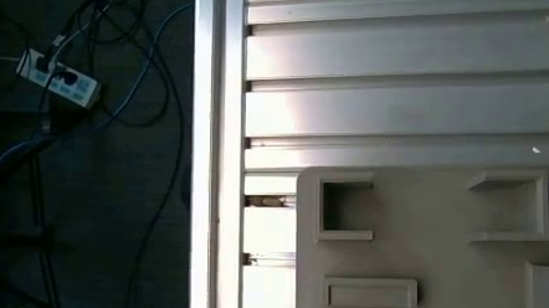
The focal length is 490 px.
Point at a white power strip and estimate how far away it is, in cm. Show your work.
Location: (78, 87)
Edge pixels: (52, 92), (66, 65)
Size in the image = √((66 - 52)² + (92 - 65)²) = 30 px
Actual size ≈ 7.5 cm
Depth = focal length · actual size / size in the image = 490 · 7.5 / 30 = 122.5 cm
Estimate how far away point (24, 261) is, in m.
1.25
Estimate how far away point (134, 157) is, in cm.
122.4
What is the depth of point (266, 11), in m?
0.34
